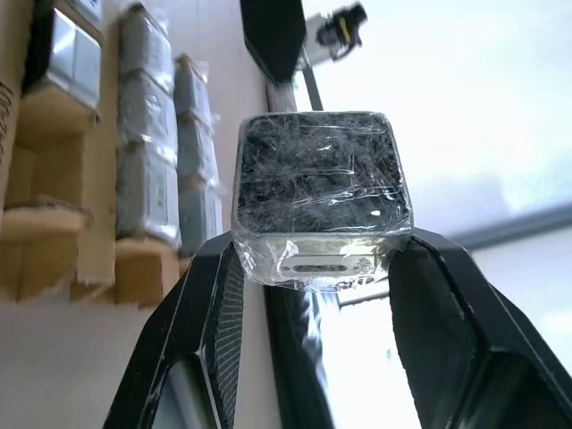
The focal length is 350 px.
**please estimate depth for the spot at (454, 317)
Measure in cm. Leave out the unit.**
6.3

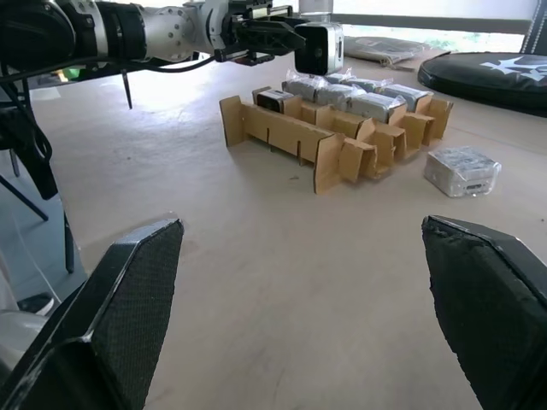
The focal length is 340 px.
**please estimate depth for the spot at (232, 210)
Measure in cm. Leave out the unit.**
26.2

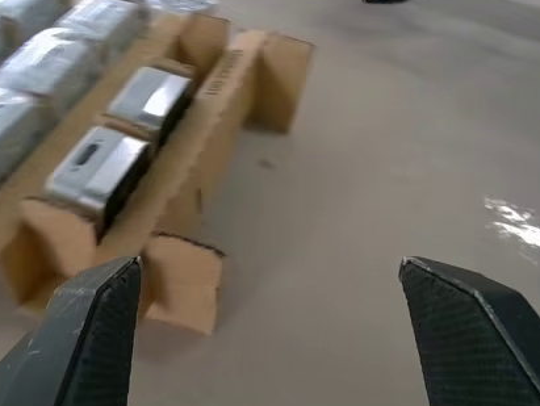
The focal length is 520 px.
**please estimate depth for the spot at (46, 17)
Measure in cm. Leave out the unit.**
27.0

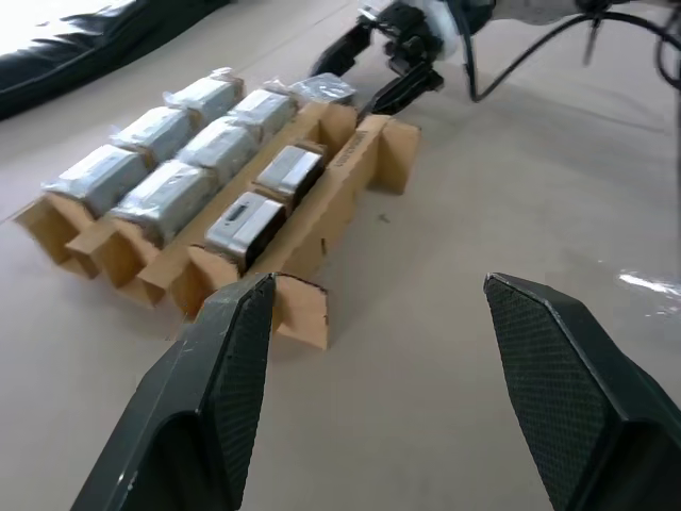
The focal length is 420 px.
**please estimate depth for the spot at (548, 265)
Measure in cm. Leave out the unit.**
25.4

